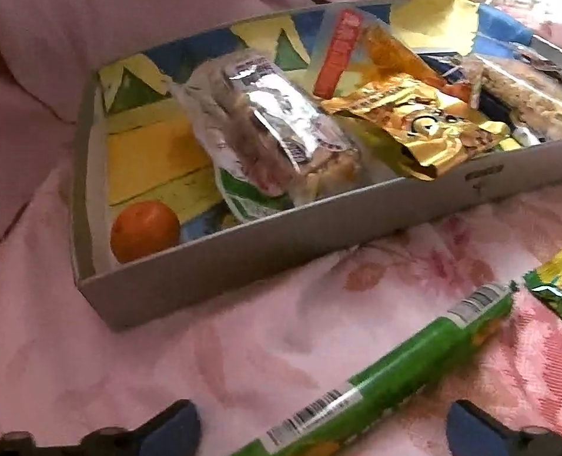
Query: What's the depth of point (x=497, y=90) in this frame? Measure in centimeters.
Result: 24.9 cm
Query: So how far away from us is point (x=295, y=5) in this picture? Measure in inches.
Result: 17.0 in
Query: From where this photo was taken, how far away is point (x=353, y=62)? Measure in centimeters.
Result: 24.7 cm
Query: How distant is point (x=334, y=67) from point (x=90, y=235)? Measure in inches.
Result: 6.6 in
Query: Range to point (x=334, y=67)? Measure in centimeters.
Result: 25.3 cm
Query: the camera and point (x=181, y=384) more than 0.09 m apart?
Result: yes
